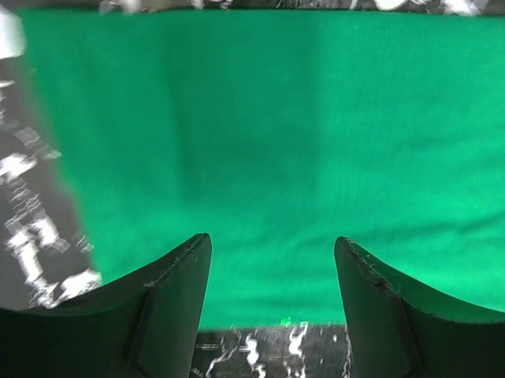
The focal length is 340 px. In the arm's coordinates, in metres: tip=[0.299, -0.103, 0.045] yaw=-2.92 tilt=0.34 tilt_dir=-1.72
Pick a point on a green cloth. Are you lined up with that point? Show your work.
Green cloth: pixel (274, 132)
Where the gripper would land: (265, 203)
Offset right in the picture ≈ 0.004 m
Offset up in the picture ≈ 0.039 m
Picture right, in the arm's axes = (cos(yaw), sin(yaw)) = (cos(-2.92), sin(-2.92)) = (-0.976, -0.220)
Picture up, in the arm's axes = (-sin(yaw), cos(yaw)) = (0.220, -0.976)
Move = offset right · picture right + offset up · picture up = 0.004 · (-0.976, -0.220) + 0.039 · (0.220, -0.976) = (0.005, -0.039) m
Goal = tip + move = (0.299, -0.103) + (0.005, -0.039) = (0.304, -0.142) m
Length of the move = √(0.005² + (-0.039)²) = 0.039 m
Lined up (within 0.02 m)? 0.039 ≥ 0.02, so no
